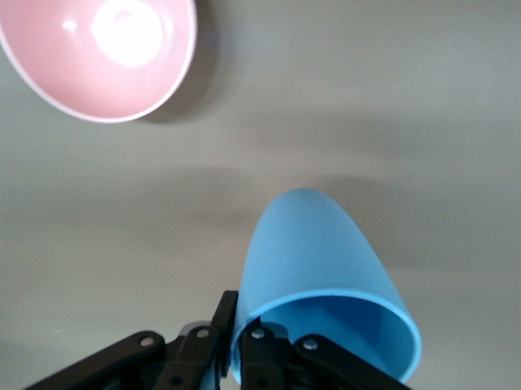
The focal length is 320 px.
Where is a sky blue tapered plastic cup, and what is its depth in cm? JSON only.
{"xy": [315, 278], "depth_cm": 11.9}
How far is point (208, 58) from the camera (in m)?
0.266
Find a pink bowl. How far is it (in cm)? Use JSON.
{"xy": [106, 60], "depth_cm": 25.4}
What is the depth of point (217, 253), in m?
0.330
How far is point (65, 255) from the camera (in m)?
0.333
